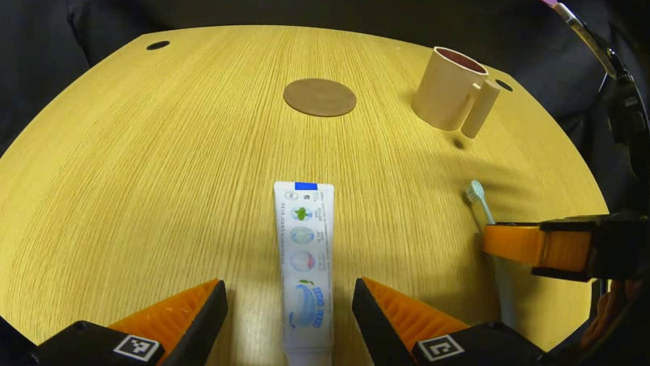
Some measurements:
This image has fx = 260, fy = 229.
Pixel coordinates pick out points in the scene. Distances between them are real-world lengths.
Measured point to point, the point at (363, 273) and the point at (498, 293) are 12.9 cm apart.
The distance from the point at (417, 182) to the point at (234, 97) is 22.5 cm.
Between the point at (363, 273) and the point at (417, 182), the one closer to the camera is the point at (363, 273).
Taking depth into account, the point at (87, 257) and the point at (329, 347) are 19.5 cm apart.
